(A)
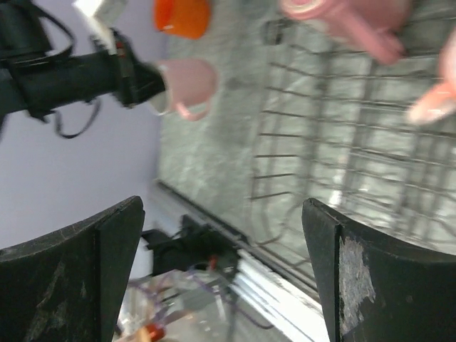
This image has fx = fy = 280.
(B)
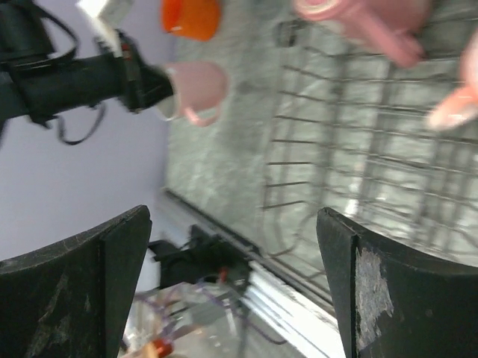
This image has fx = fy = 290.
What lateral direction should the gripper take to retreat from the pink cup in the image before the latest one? Left
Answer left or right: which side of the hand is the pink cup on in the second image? Right
